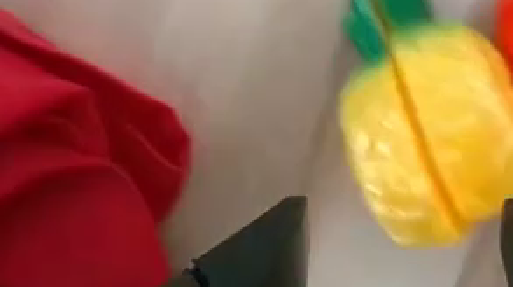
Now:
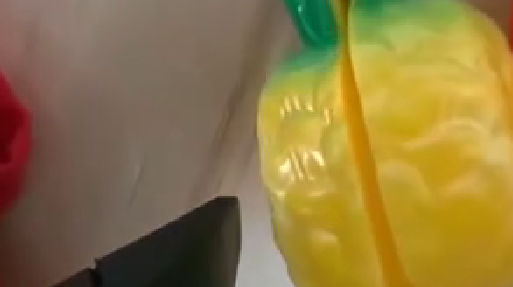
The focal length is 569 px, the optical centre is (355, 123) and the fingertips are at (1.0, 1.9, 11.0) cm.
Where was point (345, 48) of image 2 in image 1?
[393, 59]
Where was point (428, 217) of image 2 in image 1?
[463, 160]
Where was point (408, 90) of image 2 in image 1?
[438, 81]
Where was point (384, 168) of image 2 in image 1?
[429, 132]
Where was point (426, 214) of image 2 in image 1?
[461, 158]
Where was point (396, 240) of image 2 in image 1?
[445, 178]
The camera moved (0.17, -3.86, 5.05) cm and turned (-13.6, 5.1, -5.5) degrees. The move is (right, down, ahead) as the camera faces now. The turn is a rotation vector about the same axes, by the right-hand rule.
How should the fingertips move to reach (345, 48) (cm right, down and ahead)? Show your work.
Match in image 1: (393, 59)
Lens distortion: small
Without the rotation = (393, 59) rotated by (13.6, -5.1, 5.5) degrees = (356, -82)
Parallax in y = -82 - 48 = -130 px
Pixels from centre = -82 - 123 = -205 px
Depth = (focal length * move down - pixels from centre * move ahead) / parallax = (569 * (-3.86) - (-205) * 5.05) / (-130) = (-2196.34 - (-1035.25)) / (-130) = -1161.09 / (-130) = 8.9 cm
Right of the camera = (x - centre x) * depth / focal length = (345 - 355) * 8.9 / 569 = -0.2 cm
Down from the camera = (y - centre y) * depth / focal length = (48 - 123) * 8.9 / 569 = -1.2 cm
From the fingertips = (right, down, depth) - fingertips = (-0.2, -1.2, 8.9) - (1.0, 1.9, 11.0) = (-1.2, -3.1, -2.1) cm
Between the fingers? no
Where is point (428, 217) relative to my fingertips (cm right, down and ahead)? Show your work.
Match in image 1: (463, 160)
Lens distortion: small
Without the rotation = (463, 160) rotated by (13.6, -5.1, 5.5) degrees = (414, 32)
Parallax in y = 32 - 217 = -185 px
Pixels from centre = 32 - 123 = -91 px
Depth = (focal length * move down - pixels from centre * move ahead) / parallax = (569 * (-3.86) - (-91) * 5.05) / (-185) = (-2196.34 - (-459.55)) / (-185) = -1736.79 / (-185) = 9.4 cm
Right of the camera = (x - centre x) * depth / focal length = (428 - 355) * 9.4 / 569 = 1.2 cm
Down from the camera = (y - centre y) * depth / focal length = (217 - 123) * 9.4 / 569 = 1.6 cm
From the fingertips = (right, down, depth) - fingertips = (1.2, 1.6, 9.4) - (1.0, 1.9, 11.0) = (0.2, -0.3, -1.6) cm
Between the fingers? yes
